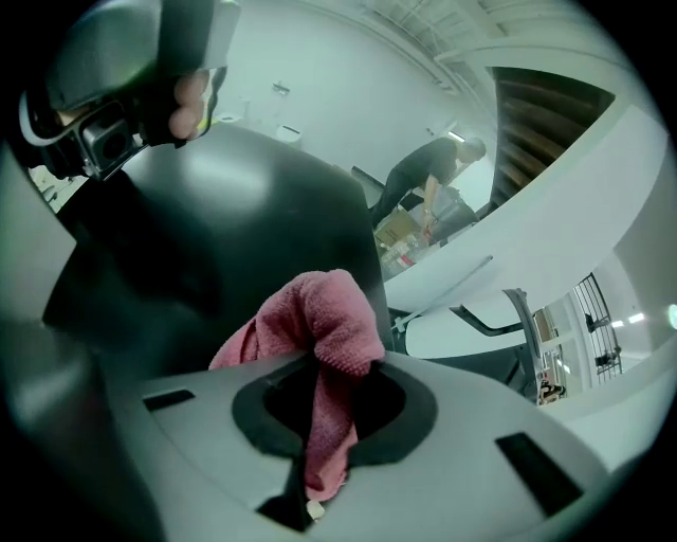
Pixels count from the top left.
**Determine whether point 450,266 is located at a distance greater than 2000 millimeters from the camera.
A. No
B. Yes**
A.

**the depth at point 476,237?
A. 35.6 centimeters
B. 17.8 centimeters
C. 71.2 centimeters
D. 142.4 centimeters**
C.

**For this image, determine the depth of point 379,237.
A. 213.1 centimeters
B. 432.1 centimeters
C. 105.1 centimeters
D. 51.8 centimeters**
A.

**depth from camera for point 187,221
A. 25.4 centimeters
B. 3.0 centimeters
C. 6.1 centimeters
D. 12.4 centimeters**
D.

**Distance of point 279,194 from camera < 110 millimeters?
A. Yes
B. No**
B.

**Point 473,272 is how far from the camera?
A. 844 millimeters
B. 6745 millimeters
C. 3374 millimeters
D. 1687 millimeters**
A.

